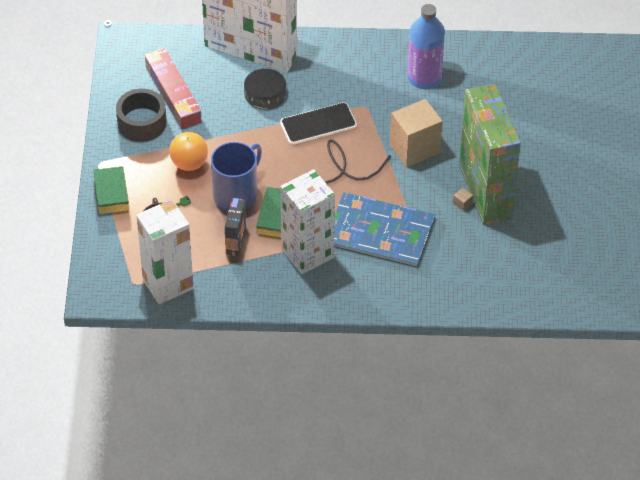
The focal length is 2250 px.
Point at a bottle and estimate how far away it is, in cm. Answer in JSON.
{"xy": [426, 49], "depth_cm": 443.1}
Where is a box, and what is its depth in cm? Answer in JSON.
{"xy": [489, 153], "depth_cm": 414.6}
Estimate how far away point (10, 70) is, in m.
5.527
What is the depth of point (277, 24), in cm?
444.8
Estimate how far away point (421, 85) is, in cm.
451.7
